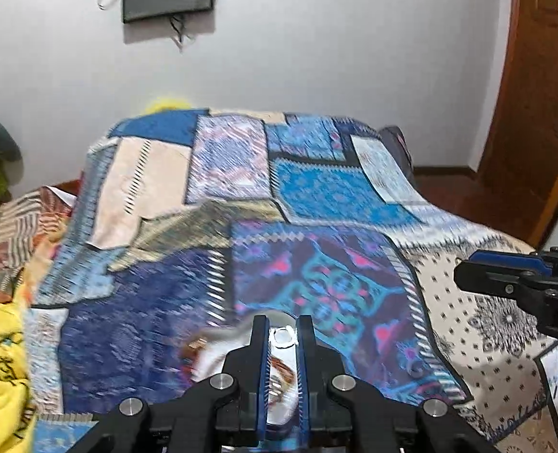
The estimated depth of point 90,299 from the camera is 28.7 cm.
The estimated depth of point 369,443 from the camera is 5.1 cm.
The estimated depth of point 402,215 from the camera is 53.0 cm.
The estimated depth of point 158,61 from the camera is 111.9 cm.
